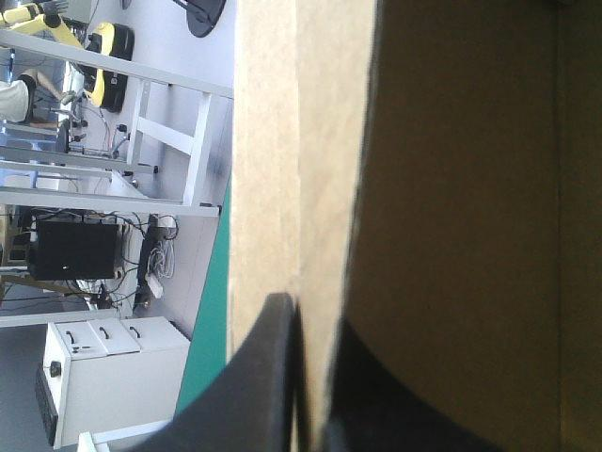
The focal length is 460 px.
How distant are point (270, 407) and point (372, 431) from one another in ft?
0.052

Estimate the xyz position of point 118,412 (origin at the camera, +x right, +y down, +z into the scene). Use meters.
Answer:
(-0.711, 0.834, 1.865)

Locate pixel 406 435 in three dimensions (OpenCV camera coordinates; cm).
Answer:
(1.4, 3.0, 6.0)

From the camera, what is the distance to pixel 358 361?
0.083m

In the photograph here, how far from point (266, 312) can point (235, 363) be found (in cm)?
2.1

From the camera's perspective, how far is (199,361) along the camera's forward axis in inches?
20.02

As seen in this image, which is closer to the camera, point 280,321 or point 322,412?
point 322,412

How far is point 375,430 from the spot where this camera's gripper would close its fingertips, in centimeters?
5.9

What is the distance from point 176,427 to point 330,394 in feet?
0.076

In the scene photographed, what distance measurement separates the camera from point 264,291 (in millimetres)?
116

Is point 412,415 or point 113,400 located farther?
point 113,400

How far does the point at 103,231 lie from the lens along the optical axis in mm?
2343

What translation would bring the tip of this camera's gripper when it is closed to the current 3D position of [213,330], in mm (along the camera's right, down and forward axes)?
(-88, 102, 367)

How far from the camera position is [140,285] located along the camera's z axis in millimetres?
2373

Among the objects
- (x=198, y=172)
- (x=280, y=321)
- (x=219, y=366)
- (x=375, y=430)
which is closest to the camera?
(x=375, y=430)

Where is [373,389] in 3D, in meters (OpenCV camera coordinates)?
(0.012, 0.029, 0.074)

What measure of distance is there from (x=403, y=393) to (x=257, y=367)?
0.025 metres

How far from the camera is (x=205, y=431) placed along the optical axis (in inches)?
2.48

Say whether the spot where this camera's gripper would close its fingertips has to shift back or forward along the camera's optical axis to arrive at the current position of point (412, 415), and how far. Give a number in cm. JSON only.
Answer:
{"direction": "back", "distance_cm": 5.4}

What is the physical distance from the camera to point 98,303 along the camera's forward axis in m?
2.564

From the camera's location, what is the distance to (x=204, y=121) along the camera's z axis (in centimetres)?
166.5

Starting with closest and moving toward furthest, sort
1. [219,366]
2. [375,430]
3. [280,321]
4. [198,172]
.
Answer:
[375,430], [280,321], [219,366], [198,172]

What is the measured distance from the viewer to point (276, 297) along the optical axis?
0.111 m

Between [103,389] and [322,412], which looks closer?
[322,412]

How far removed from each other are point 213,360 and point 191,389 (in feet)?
0.206
